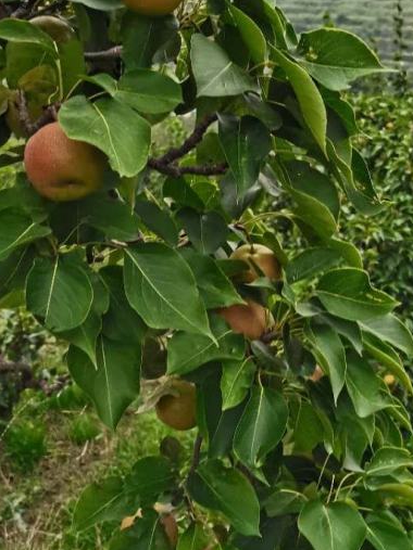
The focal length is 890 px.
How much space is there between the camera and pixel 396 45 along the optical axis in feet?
14.2

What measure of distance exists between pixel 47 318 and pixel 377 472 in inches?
24.1

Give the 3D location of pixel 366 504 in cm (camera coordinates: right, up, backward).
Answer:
(23, -33, -132)

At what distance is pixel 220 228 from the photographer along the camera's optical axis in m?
1.13

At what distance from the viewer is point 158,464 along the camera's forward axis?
4.23 ft

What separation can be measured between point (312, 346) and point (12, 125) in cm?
46

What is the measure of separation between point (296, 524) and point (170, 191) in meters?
0.54

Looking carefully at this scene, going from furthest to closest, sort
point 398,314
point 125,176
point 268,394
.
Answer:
point 398,314, point 268,394, point 125,176

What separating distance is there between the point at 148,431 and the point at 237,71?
3454mm

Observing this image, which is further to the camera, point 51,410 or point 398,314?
point 51,410

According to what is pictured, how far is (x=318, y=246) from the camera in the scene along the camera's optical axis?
3.93ft

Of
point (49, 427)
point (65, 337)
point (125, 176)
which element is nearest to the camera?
point (125, 176)

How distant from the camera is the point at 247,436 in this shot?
1113 millimetres

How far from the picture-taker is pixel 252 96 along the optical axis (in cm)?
102

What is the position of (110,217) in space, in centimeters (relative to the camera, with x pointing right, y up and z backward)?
(-10, 6, -94)

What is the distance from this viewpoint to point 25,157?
3.01 ft

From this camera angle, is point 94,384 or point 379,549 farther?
point 379,549

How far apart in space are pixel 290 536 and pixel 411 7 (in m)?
26.3

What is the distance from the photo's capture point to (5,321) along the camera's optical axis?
12.6 feet

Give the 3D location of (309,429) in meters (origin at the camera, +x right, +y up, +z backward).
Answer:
(0.15, -0.22, -1.28)

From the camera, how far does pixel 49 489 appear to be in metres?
3.90

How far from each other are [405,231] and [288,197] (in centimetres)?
244

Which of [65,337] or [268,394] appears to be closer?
[65,337]
